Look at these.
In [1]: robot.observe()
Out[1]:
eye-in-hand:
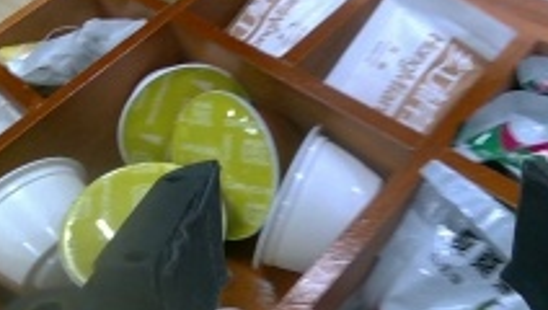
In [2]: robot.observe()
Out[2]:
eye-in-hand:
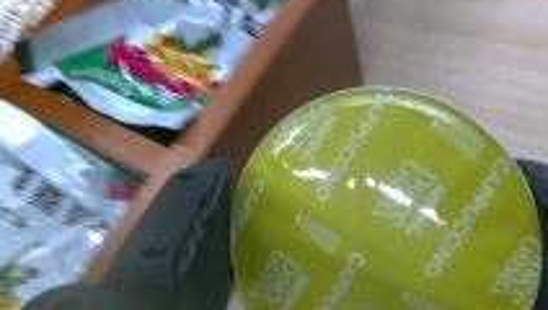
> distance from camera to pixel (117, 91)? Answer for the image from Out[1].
23 cm
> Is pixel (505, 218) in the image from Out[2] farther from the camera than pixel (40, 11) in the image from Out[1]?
no
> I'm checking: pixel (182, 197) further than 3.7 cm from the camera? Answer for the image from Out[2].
yes
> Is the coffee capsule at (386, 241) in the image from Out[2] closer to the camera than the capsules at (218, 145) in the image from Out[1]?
yes
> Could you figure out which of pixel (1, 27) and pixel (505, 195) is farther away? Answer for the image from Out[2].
pixel (1, 27)
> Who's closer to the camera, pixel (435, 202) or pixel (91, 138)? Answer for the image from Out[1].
pixel (435, 202)
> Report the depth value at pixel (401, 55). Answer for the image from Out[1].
20 cm
